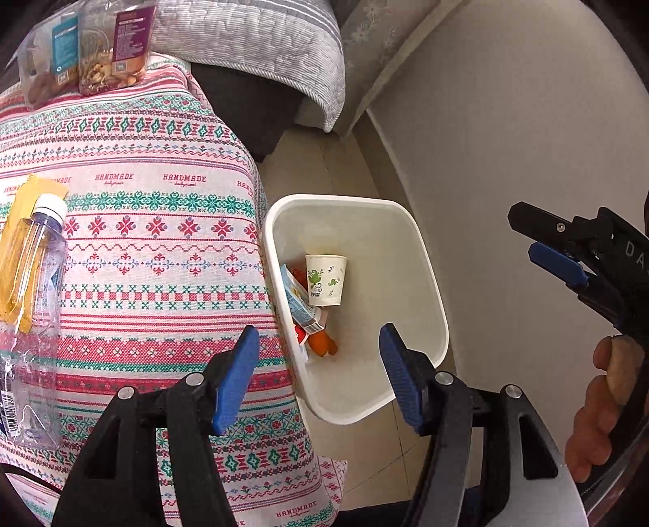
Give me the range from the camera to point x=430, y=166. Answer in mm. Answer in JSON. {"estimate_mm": 579}
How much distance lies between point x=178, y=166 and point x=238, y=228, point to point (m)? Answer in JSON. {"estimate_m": 0.086}
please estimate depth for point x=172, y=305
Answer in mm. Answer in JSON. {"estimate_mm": 162}
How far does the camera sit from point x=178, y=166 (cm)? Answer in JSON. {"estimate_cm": 19.0}
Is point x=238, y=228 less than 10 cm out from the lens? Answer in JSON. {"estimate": false}
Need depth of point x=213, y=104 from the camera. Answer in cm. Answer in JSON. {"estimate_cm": 34.2}
